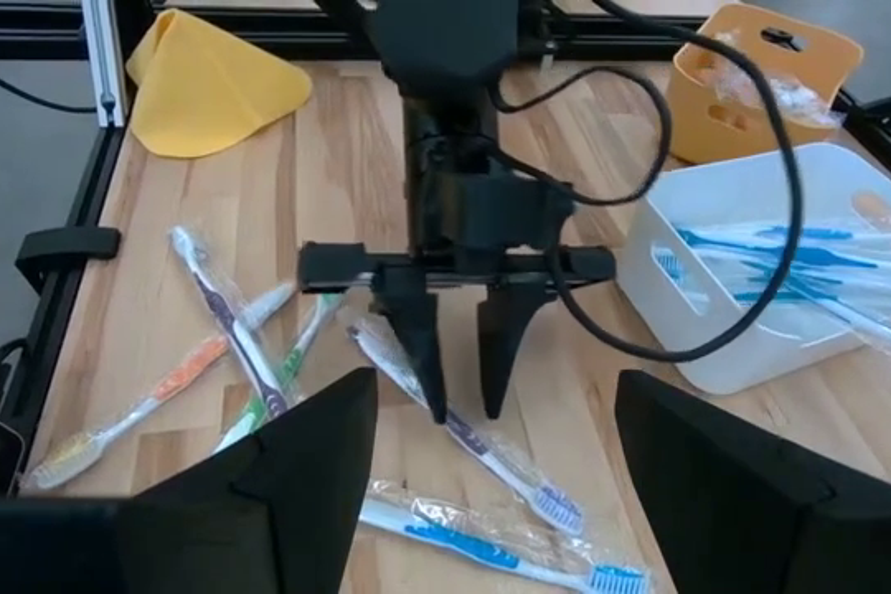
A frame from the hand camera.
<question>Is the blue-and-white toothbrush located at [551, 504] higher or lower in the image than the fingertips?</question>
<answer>lower</answer>
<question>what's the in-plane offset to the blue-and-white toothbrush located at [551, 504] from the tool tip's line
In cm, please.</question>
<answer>4.7 right and 15.5 down</answer>
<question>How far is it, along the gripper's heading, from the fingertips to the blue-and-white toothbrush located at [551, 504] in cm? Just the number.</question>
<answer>14.3</answer>
